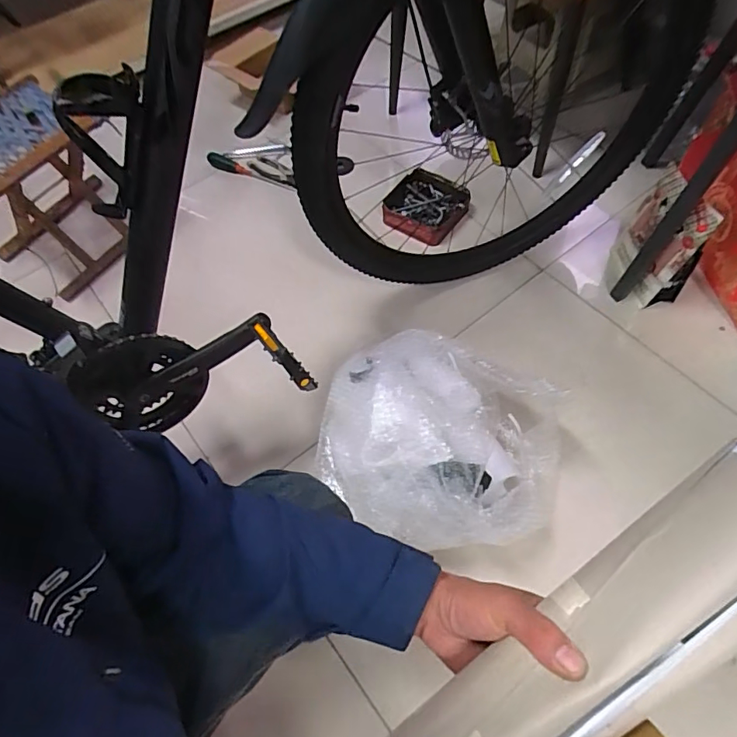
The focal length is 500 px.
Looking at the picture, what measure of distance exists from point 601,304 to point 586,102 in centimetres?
46.8

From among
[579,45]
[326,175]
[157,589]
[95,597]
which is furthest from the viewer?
[579,45]

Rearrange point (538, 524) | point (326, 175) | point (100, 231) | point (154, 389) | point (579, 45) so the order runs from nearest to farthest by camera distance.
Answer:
point (154, 389), point (538, 524), point (326, 175), point (579, 45), point (100, 231)

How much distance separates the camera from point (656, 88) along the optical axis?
2.740 feet

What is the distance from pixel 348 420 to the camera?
0.741 metres

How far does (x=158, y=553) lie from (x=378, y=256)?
0.674 metres

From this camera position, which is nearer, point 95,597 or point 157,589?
point 95,597

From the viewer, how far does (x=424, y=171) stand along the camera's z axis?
1.099 m

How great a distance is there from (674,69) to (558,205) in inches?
10.74

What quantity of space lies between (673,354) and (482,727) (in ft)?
2.857

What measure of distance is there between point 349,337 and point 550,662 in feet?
2.428

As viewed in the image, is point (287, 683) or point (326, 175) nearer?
point (287, 683)

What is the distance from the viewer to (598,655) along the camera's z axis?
335 mm

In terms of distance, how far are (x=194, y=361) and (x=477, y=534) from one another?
0.442 metres

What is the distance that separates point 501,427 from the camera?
2.768 ft

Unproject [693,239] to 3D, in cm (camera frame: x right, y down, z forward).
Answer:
(54.0, -21.4, 83.4)

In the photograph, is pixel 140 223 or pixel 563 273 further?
pixel 563 273

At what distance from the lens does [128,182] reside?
51.9 centimetres

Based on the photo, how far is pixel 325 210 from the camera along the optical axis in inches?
31.81

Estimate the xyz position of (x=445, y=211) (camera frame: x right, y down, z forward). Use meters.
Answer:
(0.173, -0.352, 1.127)

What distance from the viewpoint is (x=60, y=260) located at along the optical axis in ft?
3.759

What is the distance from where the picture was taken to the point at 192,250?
1.115 metres

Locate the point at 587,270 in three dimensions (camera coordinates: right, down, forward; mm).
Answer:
(490, -219, 1123)
